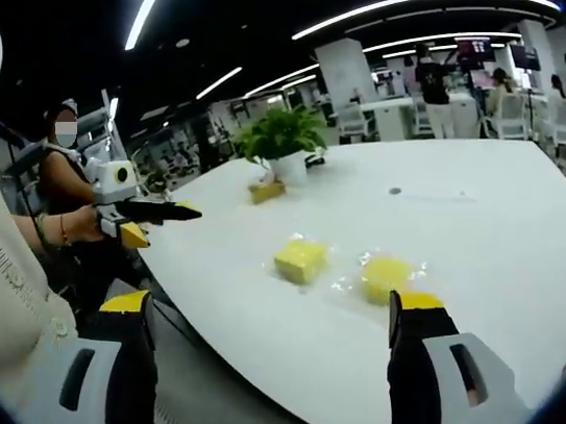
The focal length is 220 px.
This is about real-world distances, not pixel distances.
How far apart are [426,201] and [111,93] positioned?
186.72 inches

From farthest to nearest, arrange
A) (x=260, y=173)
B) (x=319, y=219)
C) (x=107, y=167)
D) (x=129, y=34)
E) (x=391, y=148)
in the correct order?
(x=129, y=34) > (x=260, y=173) > (x=391, y=148) > (x=319, y=219) > (x=107, y=167)

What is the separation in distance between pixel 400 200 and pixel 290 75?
17.291 feet

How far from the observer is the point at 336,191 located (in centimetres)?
73.7

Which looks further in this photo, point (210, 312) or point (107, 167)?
point (210, 312)

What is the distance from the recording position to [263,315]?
1.202 feet

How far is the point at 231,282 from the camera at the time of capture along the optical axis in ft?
1.558

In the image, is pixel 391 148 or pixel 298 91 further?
pixel 298 91

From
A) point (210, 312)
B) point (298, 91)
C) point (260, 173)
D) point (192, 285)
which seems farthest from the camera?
point (298, 91)

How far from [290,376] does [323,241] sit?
32.2cm

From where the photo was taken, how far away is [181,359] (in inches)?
11.44

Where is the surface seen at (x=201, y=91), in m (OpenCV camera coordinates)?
(-1.999, -2.994, 4.607)

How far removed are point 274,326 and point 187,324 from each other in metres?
0.201

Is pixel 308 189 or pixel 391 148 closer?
pixel 308 189

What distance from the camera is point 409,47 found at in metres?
3.710

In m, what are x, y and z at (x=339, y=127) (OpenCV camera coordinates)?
(0.992, -1.449, 3.538)

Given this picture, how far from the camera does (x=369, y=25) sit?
358.8 centimetres

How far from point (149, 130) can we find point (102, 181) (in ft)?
17.994

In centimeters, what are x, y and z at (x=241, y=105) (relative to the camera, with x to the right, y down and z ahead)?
(-101.5, -263.2, 494.0)

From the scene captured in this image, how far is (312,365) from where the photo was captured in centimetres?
25.4

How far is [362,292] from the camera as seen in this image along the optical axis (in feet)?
1.130

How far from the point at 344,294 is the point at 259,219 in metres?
0.430

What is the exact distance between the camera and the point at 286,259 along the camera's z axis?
1.413 feet
